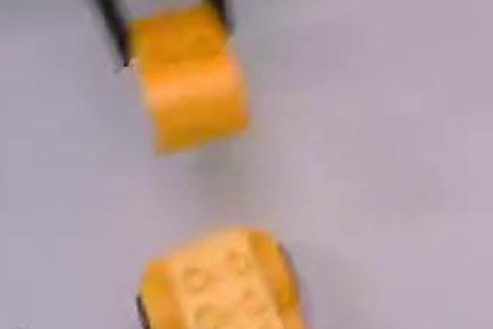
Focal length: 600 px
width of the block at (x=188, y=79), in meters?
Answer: Just about 0.032 m.
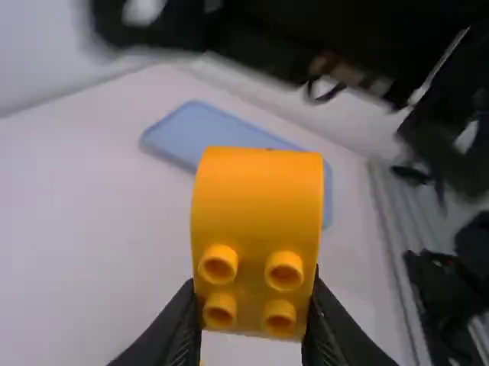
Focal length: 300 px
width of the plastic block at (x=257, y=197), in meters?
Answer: Just about 0.032 m.
